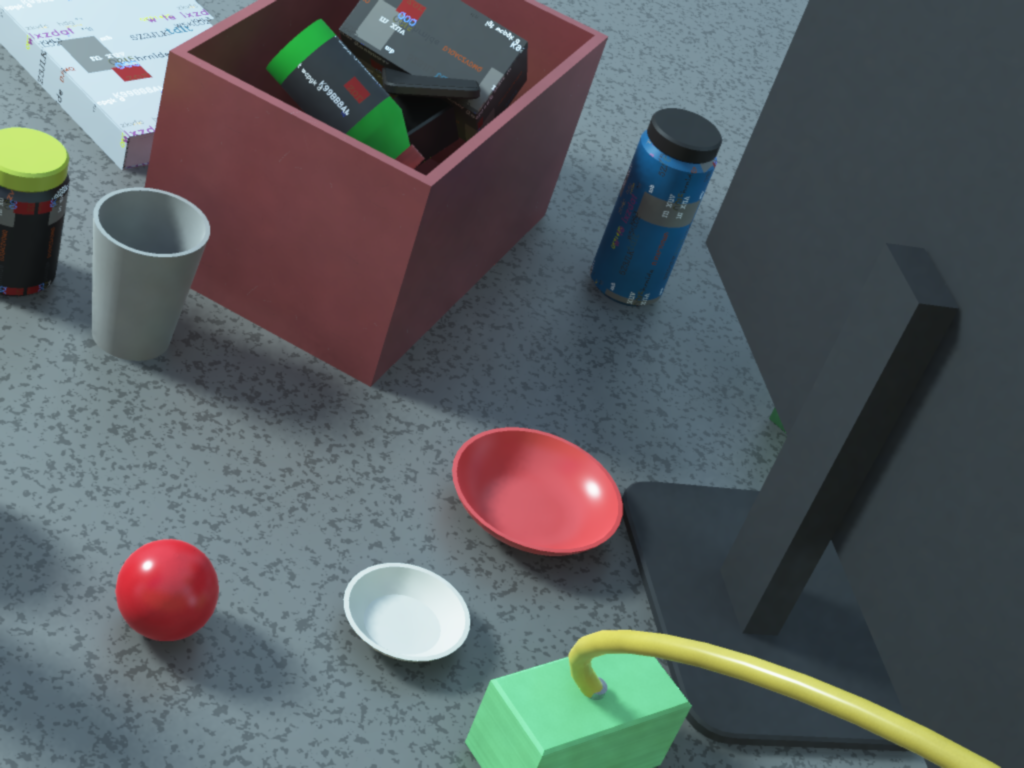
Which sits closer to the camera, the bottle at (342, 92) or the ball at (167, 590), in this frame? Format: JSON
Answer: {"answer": "ball"}
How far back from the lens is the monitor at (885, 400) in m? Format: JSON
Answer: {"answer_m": 0.990}
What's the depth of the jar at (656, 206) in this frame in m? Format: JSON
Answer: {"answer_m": 1.308}
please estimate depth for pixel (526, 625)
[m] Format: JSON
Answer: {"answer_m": 1.073}
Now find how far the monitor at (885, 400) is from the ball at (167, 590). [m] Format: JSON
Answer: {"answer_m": 0.415}
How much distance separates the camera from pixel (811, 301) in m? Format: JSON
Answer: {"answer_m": 1.120}
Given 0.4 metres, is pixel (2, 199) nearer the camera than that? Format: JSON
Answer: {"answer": false}
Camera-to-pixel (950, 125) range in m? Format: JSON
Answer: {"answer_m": 0.982}
